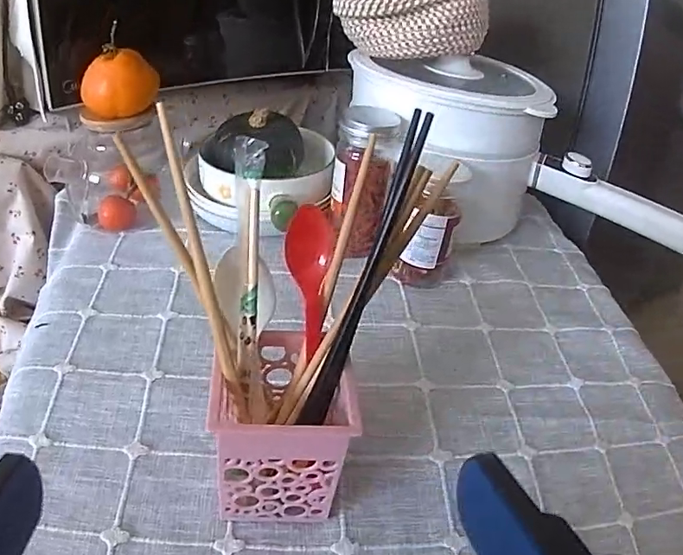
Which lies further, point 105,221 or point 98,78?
point 105,221

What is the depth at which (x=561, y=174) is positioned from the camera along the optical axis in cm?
54.3

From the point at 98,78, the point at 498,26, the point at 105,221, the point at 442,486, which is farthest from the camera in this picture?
the point at 498,26

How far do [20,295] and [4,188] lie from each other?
0.150 metres

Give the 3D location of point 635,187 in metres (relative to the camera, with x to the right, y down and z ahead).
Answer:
(0.457, -0.142, 0.720)

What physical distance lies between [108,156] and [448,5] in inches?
14.92

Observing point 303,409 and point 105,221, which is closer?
point 303,409

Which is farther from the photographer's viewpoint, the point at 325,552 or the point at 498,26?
the point at 498,26

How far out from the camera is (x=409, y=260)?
511 mm

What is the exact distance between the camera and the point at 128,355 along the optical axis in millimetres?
401

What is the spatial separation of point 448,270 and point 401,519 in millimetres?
293

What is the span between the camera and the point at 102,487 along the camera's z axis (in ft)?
0.998

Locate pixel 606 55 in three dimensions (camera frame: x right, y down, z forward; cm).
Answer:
(35.6, -28.8, 59.2)

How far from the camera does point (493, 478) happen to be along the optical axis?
102 mm

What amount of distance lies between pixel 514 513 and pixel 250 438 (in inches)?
7.26

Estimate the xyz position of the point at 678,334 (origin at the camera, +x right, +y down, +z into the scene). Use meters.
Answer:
(0.780, 0.111, 1.037)

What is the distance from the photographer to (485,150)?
507 millimetres

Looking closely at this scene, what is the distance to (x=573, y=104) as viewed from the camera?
26.08 inches

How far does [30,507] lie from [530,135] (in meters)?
0.543

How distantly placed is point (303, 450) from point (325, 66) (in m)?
0.577

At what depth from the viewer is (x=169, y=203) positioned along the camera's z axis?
1.936ft

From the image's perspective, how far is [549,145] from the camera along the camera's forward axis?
0.718 metres

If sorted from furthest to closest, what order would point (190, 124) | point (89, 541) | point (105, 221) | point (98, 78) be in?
1. point (190, 124)
2. point (105, 221)
3. point (98, 78)
4. point (89, 541)
